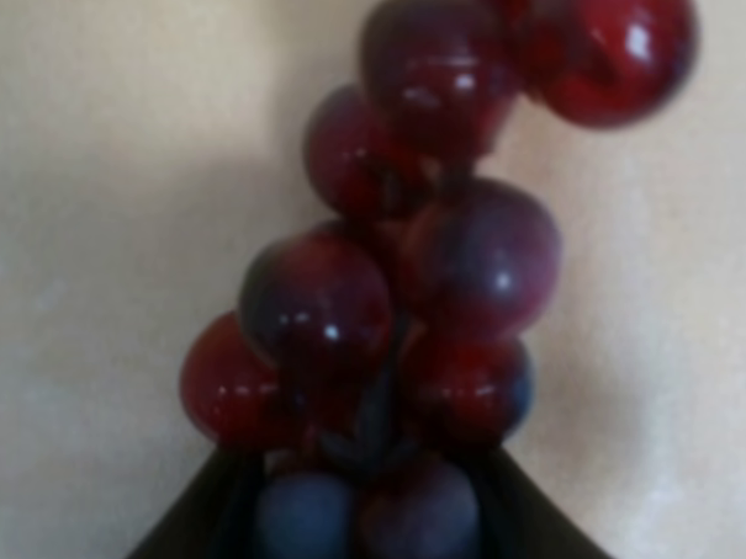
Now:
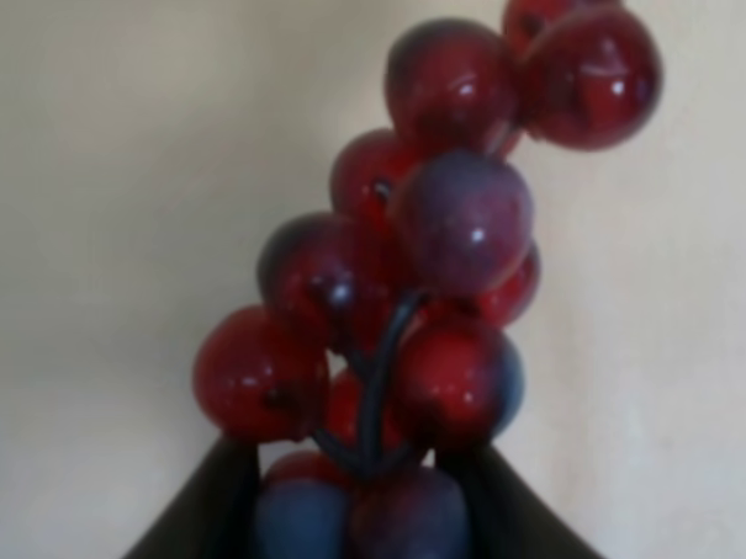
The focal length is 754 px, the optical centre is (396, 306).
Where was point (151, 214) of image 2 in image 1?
out of view
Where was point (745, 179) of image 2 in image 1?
out of view
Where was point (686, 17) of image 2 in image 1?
out of view
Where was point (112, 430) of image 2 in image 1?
out of view
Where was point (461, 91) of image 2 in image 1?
moved
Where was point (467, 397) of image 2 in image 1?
moved
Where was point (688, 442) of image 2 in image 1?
[702, 487]
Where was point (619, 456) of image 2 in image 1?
[601, 508]
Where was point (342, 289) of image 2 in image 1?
moved
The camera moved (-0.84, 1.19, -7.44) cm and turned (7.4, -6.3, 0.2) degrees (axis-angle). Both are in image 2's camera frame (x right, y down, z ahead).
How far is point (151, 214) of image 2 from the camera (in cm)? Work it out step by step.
Match in image 1: out of view, so can't triangulate
Depth by eye ≈ 19.0 cm
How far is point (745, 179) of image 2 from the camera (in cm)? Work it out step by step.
Match in image 1: out of view, so can't triangulate
Depth by eye ≈ 18.3 cm
